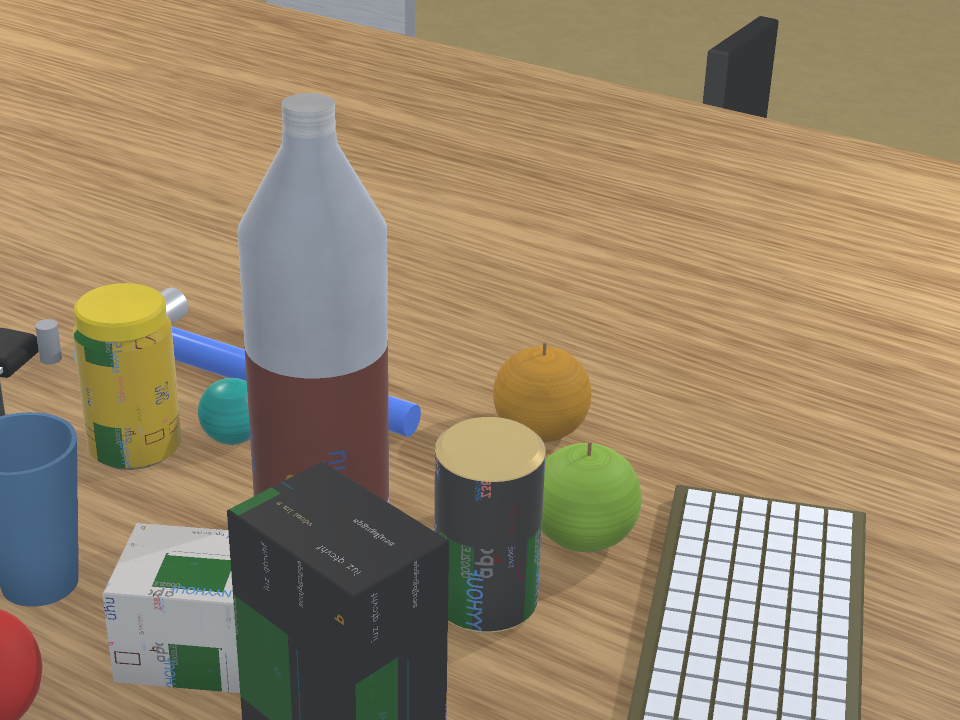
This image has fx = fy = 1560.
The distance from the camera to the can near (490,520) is 91.8 cm.
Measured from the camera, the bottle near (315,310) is 90.2 cm away.
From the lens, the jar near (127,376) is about 106.4 cm away.
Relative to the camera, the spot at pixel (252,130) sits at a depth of 165.2 cm.
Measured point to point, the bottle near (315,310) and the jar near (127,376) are 22.1 cm apart.
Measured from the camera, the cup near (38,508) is 93.6 cm away.
